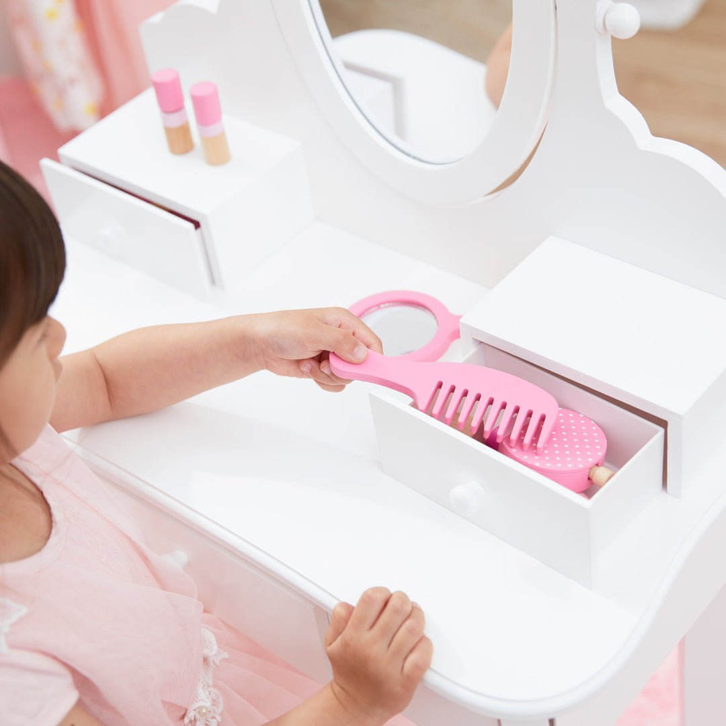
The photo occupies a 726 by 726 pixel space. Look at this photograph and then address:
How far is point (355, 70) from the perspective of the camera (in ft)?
2.77

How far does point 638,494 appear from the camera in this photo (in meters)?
0.65

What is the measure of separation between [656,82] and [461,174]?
40 cm

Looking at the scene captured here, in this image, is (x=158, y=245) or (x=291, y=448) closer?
(x=291, y=448)

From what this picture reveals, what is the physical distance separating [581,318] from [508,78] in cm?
20

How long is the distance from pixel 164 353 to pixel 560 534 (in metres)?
0.38

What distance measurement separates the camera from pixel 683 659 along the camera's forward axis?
37.0 inches

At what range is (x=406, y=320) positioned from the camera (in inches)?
33.6

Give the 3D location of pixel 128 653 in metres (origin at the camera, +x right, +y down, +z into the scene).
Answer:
(-0.16, 0.20, 0.62)

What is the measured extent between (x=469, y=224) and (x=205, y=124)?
289 mm

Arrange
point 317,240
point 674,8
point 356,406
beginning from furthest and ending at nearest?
1. point 674,8
2. point 317,240
3. point 356,406

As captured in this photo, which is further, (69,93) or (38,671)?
(69,93)

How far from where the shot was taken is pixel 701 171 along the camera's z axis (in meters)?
0.65

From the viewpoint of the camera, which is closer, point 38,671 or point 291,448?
point 38,671

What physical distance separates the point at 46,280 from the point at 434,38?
440 mm

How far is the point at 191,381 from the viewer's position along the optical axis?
79cm

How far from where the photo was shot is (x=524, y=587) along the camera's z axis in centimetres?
63

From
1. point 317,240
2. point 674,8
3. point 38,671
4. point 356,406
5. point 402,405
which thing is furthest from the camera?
point 674,8

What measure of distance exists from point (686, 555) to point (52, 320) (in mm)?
462

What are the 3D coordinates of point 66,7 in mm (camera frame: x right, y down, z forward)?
(-483, -579, 1449)

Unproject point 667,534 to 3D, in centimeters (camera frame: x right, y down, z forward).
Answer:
(22, 12, 65)

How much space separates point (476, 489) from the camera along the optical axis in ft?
2.11

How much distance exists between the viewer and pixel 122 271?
3.21ft
